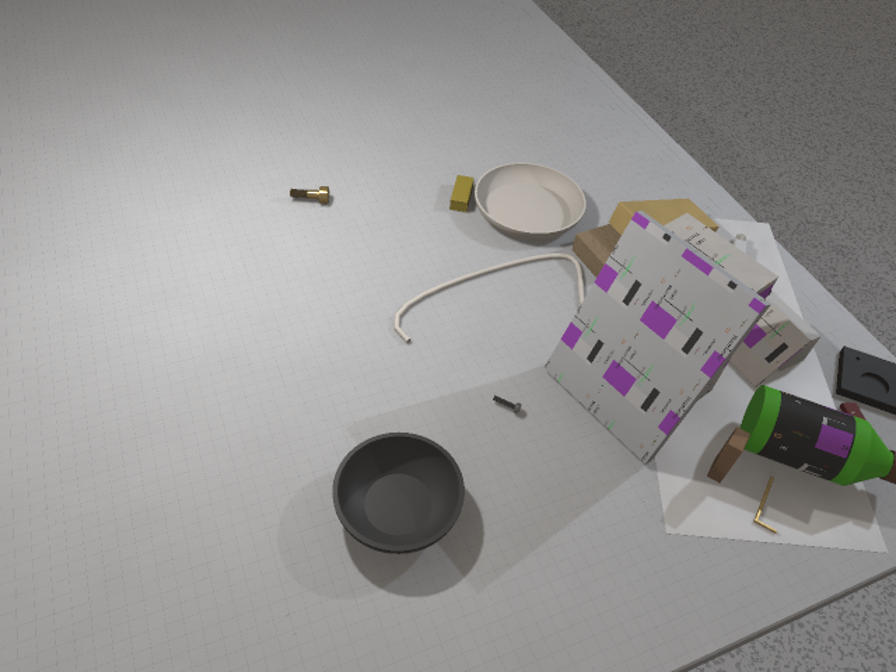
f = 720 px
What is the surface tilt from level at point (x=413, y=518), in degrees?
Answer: 0
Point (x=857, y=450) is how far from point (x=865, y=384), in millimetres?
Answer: 159
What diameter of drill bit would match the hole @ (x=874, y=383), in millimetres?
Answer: 31
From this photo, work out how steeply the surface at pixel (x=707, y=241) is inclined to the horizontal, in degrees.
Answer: 0
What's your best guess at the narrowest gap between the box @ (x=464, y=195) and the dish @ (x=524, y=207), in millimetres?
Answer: 6
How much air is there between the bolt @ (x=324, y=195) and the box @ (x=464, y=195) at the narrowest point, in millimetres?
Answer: 158
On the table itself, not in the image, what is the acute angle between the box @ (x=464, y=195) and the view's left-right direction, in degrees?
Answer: 80
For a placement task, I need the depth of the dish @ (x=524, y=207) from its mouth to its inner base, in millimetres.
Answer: 22
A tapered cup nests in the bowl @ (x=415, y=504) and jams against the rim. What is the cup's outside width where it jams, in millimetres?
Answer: 109
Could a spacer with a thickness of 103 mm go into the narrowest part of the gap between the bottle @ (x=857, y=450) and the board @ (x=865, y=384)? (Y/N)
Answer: N
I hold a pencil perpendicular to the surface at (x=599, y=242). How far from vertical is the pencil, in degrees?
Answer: 0
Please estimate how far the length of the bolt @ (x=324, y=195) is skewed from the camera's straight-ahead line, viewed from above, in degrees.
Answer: 86
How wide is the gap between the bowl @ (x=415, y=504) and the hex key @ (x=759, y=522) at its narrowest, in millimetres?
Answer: 277
